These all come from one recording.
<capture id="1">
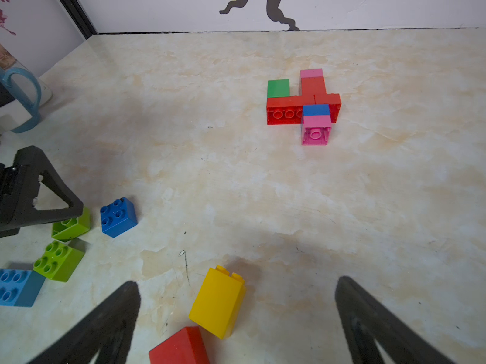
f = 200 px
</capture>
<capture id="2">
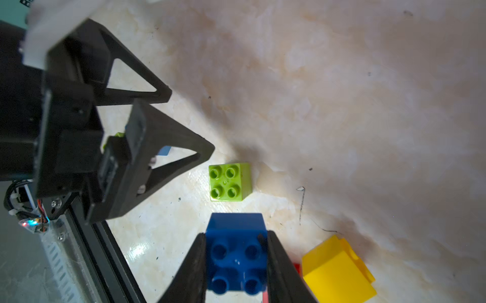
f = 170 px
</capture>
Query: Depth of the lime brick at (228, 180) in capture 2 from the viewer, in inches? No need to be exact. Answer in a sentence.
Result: Its depth is about 6 inches.
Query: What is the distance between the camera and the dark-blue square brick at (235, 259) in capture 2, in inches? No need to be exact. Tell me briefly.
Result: Roughly 3 inches.
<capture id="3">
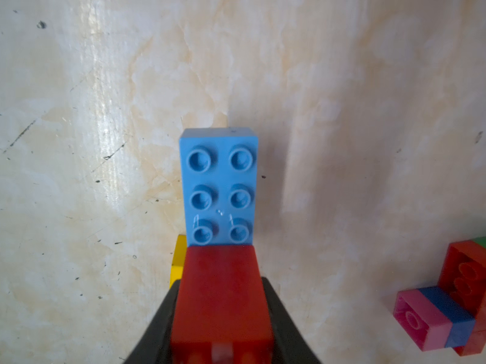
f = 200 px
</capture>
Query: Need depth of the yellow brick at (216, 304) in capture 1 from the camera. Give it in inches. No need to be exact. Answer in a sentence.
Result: The depth is 7 inches.
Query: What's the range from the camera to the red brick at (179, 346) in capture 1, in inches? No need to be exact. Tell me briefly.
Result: Looks like 6 inches.
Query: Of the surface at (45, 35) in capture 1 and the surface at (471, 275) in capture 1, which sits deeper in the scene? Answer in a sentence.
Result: It would be the surface at (45, 35) in capture 1.
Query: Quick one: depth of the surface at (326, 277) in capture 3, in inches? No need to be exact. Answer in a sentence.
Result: I'd estimate 8 inches.
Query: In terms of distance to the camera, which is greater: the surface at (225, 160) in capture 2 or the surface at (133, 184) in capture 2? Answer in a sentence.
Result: The surface at (225, 160) in capture 2 sits farther back.
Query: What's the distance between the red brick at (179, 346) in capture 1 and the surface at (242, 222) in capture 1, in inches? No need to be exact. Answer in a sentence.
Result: I'd say 5 inches.
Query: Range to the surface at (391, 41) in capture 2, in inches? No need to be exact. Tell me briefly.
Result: Roughly 6 inches from the viewpoint.
